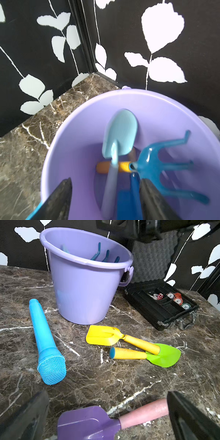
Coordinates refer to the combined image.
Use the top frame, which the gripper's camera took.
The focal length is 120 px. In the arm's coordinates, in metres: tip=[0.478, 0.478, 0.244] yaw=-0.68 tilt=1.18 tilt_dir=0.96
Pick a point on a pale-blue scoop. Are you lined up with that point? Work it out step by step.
Pale-blue scoop: pixel (120, 133)
Going straight down, the gripper lands at: (121, 211)
Gap right in the picture ≈ 0.012 m
Gap up in the picture ≈ 0.104 m
Picture right, in the arm's axes = (cos(yaw), sin(yaw)) = (cos(-0.68), sin(-0.68)) = (0.778, -0.629)
Picture up, in the arm's axes = (-sin(yaw), cos(yaw)) = (0.629, 0.778)
Move = gap right · picture right + gap up · picture up = 0.012 · (0.778, -0.629) + 0.104 · (0.629, 0.778) = (0.075, 0.073) m
Target = tip + move = (0.478, 0.478) + (0.075, 0.073) = (0.553, 0.551) m
Distance to move = √(0.075² + 0.073²) = 0.105 m
Lined up (within 0.02 m)? 0.105 ≥ 0.02, so no
